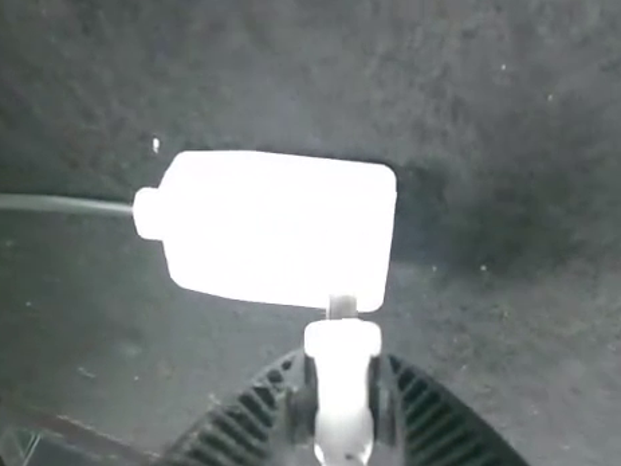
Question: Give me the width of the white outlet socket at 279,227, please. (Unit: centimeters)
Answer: About 3.4 cm

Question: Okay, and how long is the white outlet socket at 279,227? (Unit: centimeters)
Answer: About 5.9 cm

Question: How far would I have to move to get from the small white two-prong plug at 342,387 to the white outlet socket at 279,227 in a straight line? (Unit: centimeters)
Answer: About 3.6 cm

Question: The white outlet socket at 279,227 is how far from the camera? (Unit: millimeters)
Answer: About 129 mm

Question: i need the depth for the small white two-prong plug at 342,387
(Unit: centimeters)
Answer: About 12.5 cm

